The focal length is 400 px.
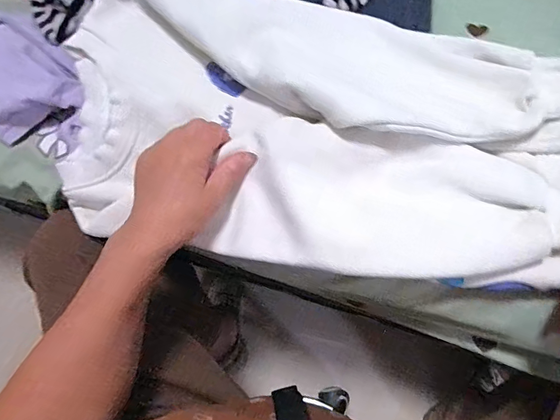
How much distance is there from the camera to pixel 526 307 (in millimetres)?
362

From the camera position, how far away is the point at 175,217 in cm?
37.0

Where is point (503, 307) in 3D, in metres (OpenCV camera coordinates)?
(0.224, 0.098, 0.372)

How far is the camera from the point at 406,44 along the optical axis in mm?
420

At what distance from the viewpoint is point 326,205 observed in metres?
0.378

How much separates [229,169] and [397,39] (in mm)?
224

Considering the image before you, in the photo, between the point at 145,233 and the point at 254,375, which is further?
the point at 254,375

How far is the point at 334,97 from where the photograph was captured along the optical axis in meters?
0.371

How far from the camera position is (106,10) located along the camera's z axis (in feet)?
1.478

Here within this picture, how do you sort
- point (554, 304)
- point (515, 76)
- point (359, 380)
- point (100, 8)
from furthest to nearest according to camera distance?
point (359, 380)
point (100, 8)
point (515, 76)
point (554, 304)

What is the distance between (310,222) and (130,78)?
0.782 feet

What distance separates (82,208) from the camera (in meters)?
0.460

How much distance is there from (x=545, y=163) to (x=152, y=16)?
431mm

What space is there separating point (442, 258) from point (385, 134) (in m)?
0.126

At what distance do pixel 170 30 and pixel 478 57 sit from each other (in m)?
0.324

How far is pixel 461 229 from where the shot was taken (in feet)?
1.141

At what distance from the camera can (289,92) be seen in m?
0.384

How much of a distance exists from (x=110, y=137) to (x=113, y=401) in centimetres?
25.7

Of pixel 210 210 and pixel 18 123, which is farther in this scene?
pixel 18 123

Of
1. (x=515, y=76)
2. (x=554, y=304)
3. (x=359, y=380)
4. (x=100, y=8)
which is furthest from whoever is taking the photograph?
(x=359, y=380)

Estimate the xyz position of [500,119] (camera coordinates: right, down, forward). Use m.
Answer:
(0.221, -0.091, 0.382)

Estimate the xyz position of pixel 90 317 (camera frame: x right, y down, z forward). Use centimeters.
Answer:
(-16.2, 9.4, 36.7)
